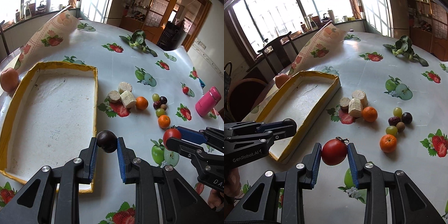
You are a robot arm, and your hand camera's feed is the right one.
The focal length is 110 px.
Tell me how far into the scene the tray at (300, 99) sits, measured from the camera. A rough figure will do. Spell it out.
Thirty-five centimetres.
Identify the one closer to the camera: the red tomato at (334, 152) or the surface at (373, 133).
The red tomato at (334, 152).
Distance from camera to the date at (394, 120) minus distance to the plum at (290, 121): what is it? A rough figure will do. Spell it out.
Four centimetres.
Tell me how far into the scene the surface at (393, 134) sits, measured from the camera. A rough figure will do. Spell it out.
Nineteen centimetres.
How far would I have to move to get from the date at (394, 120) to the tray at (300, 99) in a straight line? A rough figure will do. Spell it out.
Thirty centimetres.
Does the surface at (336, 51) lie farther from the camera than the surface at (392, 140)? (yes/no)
Yes.
